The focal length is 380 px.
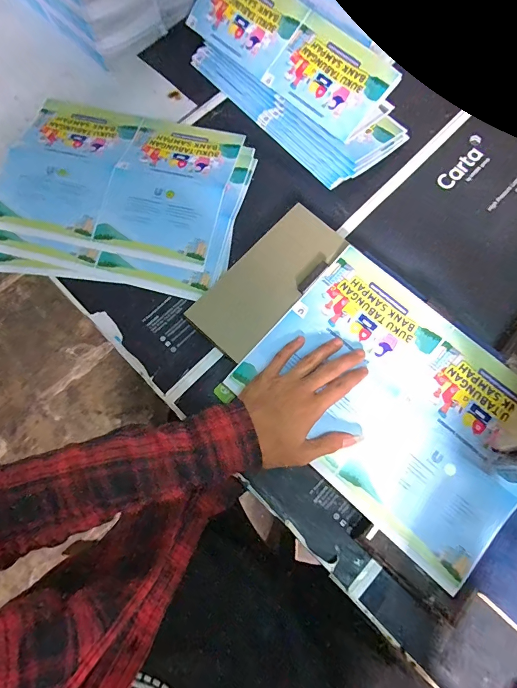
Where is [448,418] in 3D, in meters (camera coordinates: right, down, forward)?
(0.202, 0.079, 0.395)

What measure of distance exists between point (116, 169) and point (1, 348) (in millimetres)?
1120

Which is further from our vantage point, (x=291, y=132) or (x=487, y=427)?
(x=291, y=132)

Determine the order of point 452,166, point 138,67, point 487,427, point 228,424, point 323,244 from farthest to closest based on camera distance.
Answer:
point 138,67 > point 452,166 > point 323,244 > point 487,427 > point 228,424

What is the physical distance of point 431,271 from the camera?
491 mm

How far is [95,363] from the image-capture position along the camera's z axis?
1.289 m

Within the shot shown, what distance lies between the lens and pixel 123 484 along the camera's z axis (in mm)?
326

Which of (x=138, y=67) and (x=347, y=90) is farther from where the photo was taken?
(x=138, y=67)

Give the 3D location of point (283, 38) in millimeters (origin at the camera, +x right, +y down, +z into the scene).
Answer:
(35, -426, 508)

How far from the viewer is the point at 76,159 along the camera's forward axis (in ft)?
1.712

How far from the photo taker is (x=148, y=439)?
0.347 m

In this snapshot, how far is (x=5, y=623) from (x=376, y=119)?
633 mm

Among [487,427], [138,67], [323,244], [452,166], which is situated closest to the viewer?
[487,427]

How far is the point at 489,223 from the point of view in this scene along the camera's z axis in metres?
0.489

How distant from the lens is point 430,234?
49.6 centimetres

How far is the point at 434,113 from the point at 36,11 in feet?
2.191

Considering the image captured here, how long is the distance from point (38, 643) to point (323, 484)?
0.271 m

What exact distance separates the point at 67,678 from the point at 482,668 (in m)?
0.368

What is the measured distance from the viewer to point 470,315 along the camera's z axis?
0.468 meters

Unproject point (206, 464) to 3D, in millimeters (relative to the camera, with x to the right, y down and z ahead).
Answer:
(-46, 108, 342)

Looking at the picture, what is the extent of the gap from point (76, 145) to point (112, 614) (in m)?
0.560

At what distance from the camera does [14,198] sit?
1.708 feet

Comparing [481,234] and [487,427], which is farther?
[481,234]
